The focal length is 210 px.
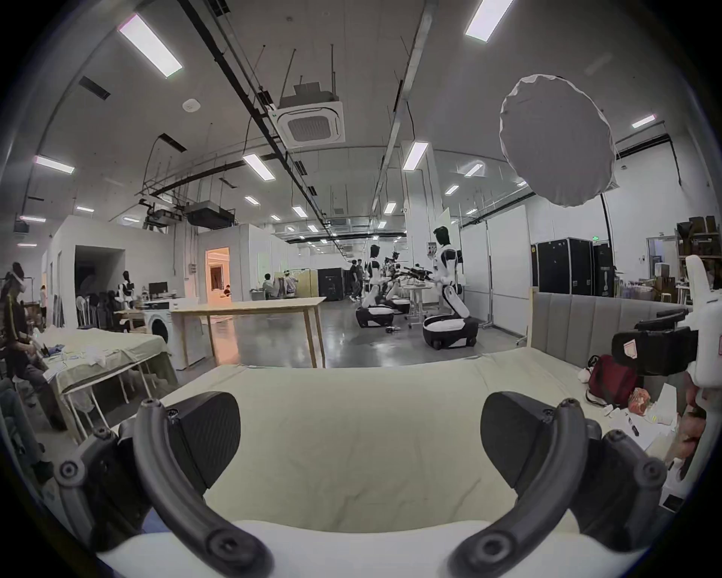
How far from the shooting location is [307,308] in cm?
188.7

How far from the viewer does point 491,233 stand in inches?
116.69

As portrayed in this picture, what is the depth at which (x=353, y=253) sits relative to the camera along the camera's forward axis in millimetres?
8489

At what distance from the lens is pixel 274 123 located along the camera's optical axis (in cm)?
228.6

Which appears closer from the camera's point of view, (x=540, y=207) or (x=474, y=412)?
(x=474, y=412)

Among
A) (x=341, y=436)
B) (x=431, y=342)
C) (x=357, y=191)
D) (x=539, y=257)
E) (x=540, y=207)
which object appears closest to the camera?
(x=341, y=436)

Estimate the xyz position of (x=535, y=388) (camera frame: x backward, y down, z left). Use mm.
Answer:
(-625, 408, -715)

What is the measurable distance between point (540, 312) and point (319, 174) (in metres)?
8.226

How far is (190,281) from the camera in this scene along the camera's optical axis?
5987mm

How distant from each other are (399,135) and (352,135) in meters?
1.393

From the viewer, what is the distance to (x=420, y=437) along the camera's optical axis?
0.532m

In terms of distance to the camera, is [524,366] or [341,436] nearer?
[341,436]

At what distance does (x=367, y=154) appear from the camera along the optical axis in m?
6.168

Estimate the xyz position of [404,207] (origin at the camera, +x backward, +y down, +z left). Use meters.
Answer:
(-6.149, -2.502, -1.315)

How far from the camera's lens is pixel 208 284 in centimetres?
656.7

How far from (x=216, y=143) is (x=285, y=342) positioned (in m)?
5.639

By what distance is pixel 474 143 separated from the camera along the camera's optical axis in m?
5.163

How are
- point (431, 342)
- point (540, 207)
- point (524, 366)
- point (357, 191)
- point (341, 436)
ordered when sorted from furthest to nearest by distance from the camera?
point (357, 191)
point (540, 207)
point (431, 342)
point (524, 366)
point (341, 436)

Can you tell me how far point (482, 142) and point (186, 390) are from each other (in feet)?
26.761

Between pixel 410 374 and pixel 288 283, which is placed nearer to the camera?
pixel 410 374

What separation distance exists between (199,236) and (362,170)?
6.590 m

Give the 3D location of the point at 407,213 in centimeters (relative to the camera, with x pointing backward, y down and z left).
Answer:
(-603.0, -228.6, -137.4)

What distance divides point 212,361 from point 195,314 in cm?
91.6
